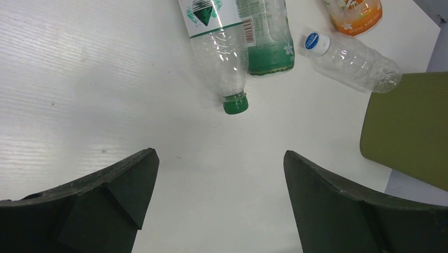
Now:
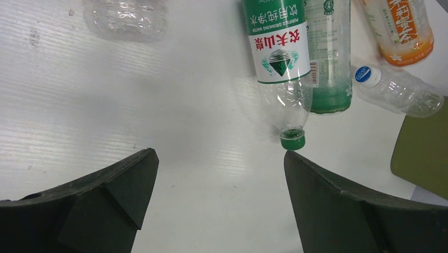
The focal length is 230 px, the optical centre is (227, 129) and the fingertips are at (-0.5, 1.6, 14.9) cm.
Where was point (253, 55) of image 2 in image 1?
[182, 9]
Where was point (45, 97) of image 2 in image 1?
out of view
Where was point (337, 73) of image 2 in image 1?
[272, 29]
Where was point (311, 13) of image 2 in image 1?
out of view
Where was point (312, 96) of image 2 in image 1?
[248, 53]
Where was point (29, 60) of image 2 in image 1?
out of view
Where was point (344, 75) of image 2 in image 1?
[281, 32]
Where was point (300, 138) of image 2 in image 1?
[242, 99]
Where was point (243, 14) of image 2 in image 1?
out of view
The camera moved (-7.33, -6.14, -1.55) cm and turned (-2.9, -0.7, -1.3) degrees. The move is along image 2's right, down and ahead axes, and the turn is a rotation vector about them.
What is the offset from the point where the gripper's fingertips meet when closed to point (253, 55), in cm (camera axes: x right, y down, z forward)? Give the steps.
Same point in image 1: (182, 9)
Lens distortion: small
Without the rotation = (182, 9) rotated by (2.9, 0.7, 1.3) degrees = (187, -7)
Parallax in x = 187 - 253 = -66 px
Pixels from centre = 187 - 227 = -40 px
Depth = (focal length * move right - pixels from centre * move ahead) / parallax = (230 * (-7.33) - (-40) * (-1.55)) / (-66) = (-1685.9 - 62) / (-66) = -1747.9 / (-66) = 26.5 cm
Right of the camera = (x - centre x) * depth / focal length = (253 - 227) * 26.5 / 230 = 3.0 cm
Down from the camera = (y - centre y) * depth / focal length = (55 - 129) * 26.5 / 230 = -8.5 cm
From the fingertips = (right, down, depth) - fingertips = (3.0, -8.5, 26.5) - (-0.5, 1.6, 14.9) = (3.5, -10.1, 11.6) cm
Would the fingertips close on that exact spot? no
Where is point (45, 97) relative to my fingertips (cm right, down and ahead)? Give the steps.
Same point in image 1: out of view, so can't triangulate
Depth ~ 20.0 cm
Right of the camera ~ -16.0 cm
Down from the camera ~ -2.8 cm
From the fingertips = (right, down, depth) - fingertips = (-16.0, -2.8, 20.0) - (-0.5, 1.6, 14.9) = (-15.5, -4.4, 5.1) cm
Would the fingertips close on that exact spot? no
